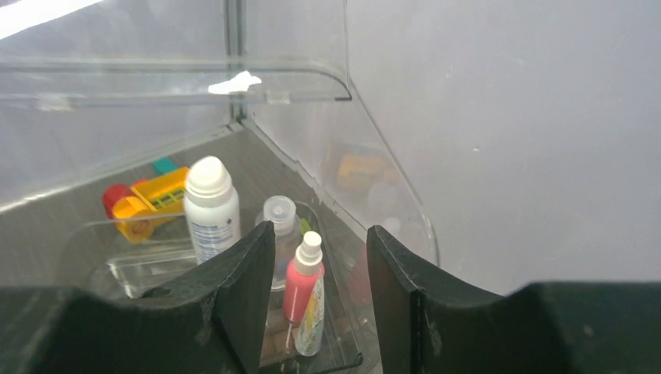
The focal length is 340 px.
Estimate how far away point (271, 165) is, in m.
0.644
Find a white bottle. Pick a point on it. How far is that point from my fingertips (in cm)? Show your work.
Where the fingertips would meet: pixel (319, 232), depth ≈ 14.9 cm
White bottle: pixel (212, 196), depth ≈ 25.1 cm
Ahead = object depth - fingertip depth = 25.1 - 14.9 = 10.2 cm
Right of the fingertips ≈ -8.2 cm
Down from the fingertips ≈ -1.4 cm
Distance = √(ahead² + right² + down²) = √(10.2² + (-8.2)² + (-1.4)²) = 13.2 cm
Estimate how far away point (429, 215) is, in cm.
46.8
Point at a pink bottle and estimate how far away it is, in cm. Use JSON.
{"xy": [306, 266], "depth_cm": 26.9}
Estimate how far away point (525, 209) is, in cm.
36.0
